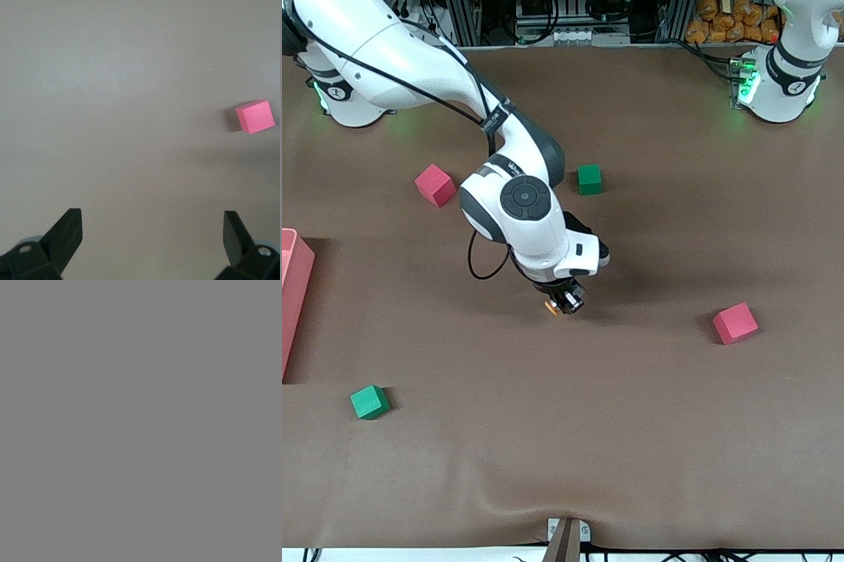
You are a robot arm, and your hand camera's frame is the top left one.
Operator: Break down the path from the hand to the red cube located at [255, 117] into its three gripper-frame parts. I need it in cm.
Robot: Right 20.5cm, up 6.5cm and forward 38.1cm
